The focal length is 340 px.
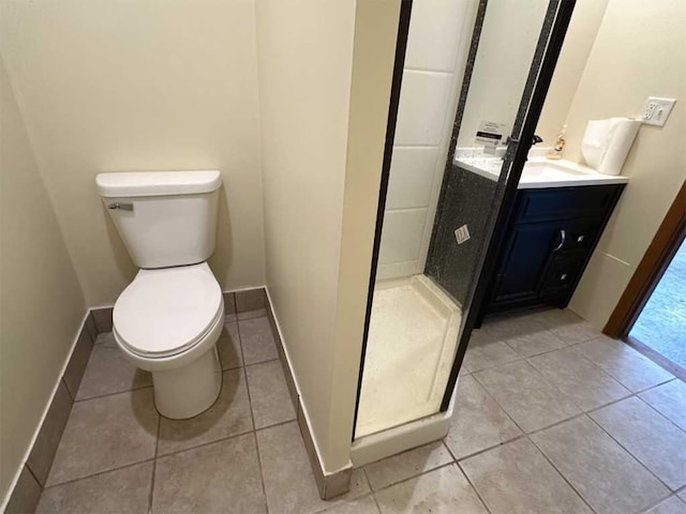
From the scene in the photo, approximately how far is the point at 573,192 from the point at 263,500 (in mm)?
1890

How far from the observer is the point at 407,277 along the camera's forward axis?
1851 millimetres

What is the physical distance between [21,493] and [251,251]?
120 cm

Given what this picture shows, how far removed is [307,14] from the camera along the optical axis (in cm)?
78

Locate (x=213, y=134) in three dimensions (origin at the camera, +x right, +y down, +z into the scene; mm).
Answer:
(-569, -541, 1516)

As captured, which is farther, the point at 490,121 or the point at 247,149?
the point at 247,149

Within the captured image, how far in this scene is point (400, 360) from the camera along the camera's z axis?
149 centimetres

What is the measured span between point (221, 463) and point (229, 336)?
26.6 inches

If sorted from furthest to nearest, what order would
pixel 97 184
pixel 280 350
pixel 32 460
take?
pixel 280 350 → pixel 97 184 → pixel 32 460

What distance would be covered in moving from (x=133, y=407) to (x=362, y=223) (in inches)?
51.2

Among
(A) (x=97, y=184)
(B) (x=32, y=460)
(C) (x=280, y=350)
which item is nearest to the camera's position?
(B) (x=32, y=460)

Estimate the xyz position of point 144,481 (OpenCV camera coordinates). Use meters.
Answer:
(-0.66, 0.75, 1.15)

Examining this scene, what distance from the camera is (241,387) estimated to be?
1.51 meters

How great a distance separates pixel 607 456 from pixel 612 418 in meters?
0.22

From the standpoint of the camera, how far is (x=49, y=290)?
1346 millimetres

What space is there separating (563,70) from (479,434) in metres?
1.97

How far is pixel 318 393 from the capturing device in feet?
3.57

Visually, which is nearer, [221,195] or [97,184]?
[97,184]

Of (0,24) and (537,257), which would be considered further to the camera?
(537,257)

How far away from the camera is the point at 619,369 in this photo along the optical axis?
1.74 metres

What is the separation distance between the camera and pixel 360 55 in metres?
0.58

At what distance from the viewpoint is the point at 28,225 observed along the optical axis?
1.24 meters

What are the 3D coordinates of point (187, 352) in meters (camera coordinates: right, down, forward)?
(-0.51, 0.31, 1.12)
